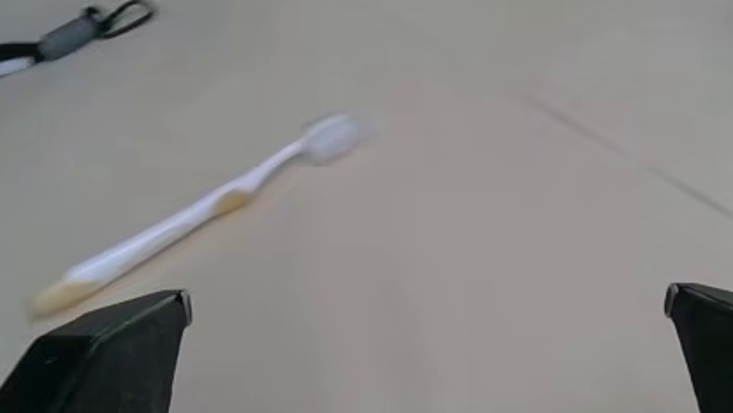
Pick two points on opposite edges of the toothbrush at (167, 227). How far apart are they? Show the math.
Actual size ≈ 18.1 cm
Edges: (30, 304), (356, 123)
Apparent size = √((356 − 30)² + (304 − 123)²) = 373 px
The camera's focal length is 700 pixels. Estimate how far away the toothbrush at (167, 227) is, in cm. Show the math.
Depth = focal length × actual size ÷ apparent size = 700 × 18.1 ÷ 373 = 34.0 cm
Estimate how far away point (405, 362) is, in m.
0.28
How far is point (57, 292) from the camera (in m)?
0.30
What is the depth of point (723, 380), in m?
0.09
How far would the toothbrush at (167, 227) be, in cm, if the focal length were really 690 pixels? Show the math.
Depth = focal length × actual size ÷ apparent size = 690 × 18.1 ÷ 373 = 33.5 cm
